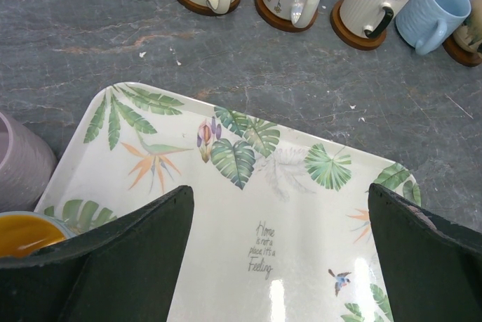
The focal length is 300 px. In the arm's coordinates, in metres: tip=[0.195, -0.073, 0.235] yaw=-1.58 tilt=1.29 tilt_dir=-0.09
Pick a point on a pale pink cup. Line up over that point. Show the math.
Pale pink cup: pixel (17, 155)
Spot straight below the gripper: (224, 242)
Gap right in the picture ≈ -0.188 m
Gap up in the picture ≈ 0.058 m
Picture right, in the arm's axes = (cos(yaw), sin(yaw)) = (cos(-1.58), sin(-1.58)) = (-0.009, -1.000)
Picture up, in the arm's axes = (-sin(yaw), cos(yaw)) = (1.000, -0.009)
Move = gap right × picture right + gap up × picture up = -0.188 × (-0.009, -1.000) + 0.058 × (1.000, -0.009) = (0.060, 0.187) m
Goal = tip + move = (0.195, -0.073) + (0.060, 0.187) = (0.255, 0.114) m
Distance to move = √(0.060² + 0.187²) = 0.196 m
Lined up before the move (within 0.02 m)? 0.196 ≥ 0.02, so no
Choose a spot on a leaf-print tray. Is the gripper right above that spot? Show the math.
Leaf-print tray: pixel (281, 263)
Spot straight below the gripper: (224, 242)
Gap right in the picture ≈ 0.068 m
Gap up in the picture ≈ -0.021 m
Picture right, in the arm's axes = (cos(yaw), sin(yaw)) = (cos(-1.58), sin(-1.58)) = (-0.009, -1.000)
Picture up, in the arm's axes = (-sin(yaw), cos(yaw)) = (1.000, -0.009)
Move = gap right × picture right + gap up × picture up = 0.068 × (-0.009, -1.000) + (-0.021) × (1.000, -0.009) = (-0.022, -0.068) m
Goal = tip + move = (0.195, -0.073) + (-0.022, -0.068) = (0.173, -0.141) m
Distance to move = √((-0.022)² + (-0.068)²) = 0.071 m
Lined up (within 0.02 m)? 0.071 ≥ 0.02, so no
